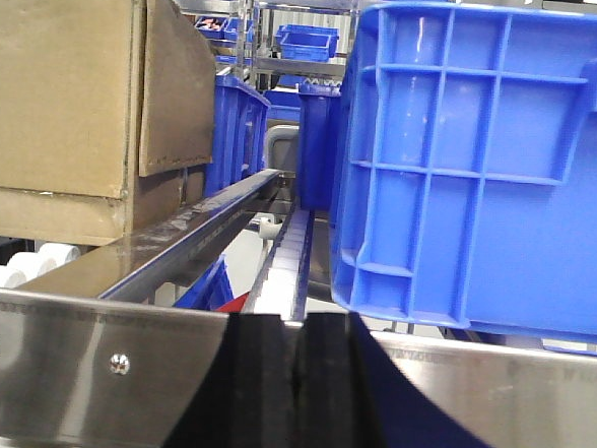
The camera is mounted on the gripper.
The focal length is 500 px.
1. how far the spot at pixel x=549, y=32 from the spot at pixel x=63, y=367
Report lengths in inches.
The Euclidean distance from the spot at pixel x=549, y=32 to the spot at pixel x=63, y=367 measures 10.3 in.
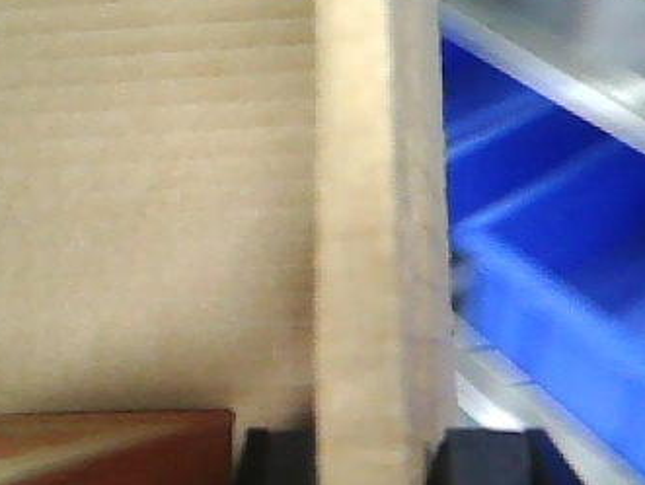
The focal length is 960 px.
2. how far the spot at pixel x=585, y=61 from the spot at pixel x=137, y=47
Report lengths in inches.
The Euclidean distance from the spot at pixel x=585, y=61 to the spot at pixel x=137, y=47 measures 18.6 in.
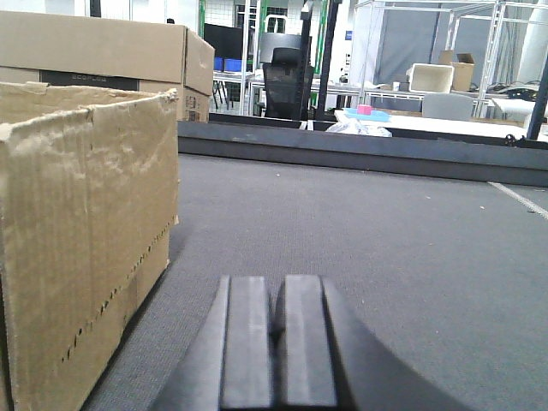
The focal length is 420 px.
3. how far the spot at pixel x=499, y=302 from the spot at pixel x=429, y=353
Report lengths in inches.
The Euclidean distance from the spot at pixel x=499, y=302 to the spot at pixel x=429, y=353 measures 5.6 in.
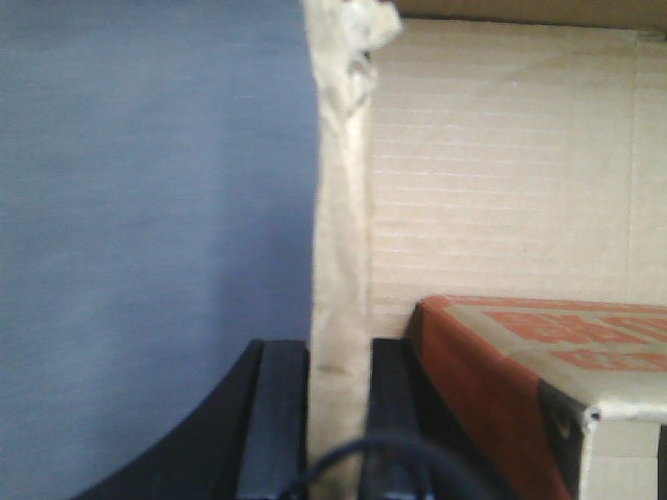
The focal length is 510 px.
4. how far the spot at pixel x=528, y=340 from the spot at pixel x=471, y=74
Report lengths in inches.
The Euclidean distance from the spot at pixel x=528, y=340 to the spot at pixel x=471, y=74 measures 6.1 in.
